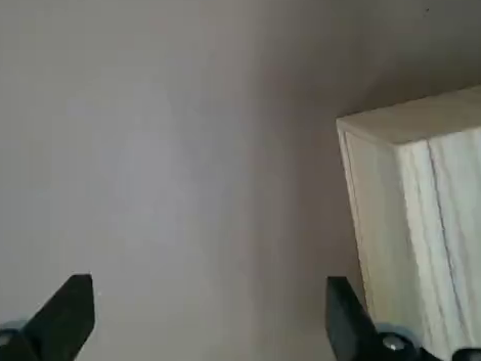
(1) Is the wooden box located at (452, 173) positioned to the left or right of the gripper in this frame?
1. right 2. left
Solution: 1. right
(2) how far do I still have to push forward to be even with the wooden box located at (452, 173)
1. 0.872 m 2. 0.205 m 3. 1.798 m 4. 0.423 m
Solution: 2. 0.205 m
